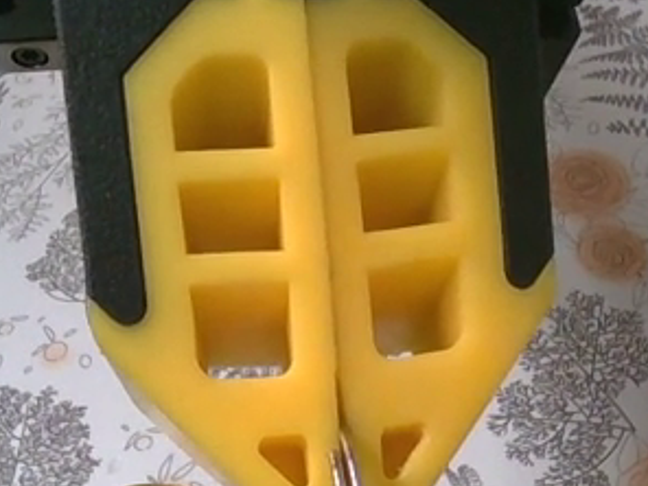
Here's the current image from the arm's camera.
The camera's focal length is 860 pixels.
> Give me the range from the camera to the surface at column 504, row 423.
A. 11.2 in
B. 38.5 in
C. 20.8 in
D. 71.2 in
A
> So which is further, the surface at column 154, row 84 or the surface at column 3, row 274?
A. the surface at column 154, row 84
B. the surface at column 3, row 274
B
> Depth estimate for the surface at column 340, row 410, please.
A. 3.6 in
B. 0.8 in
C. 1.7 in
A
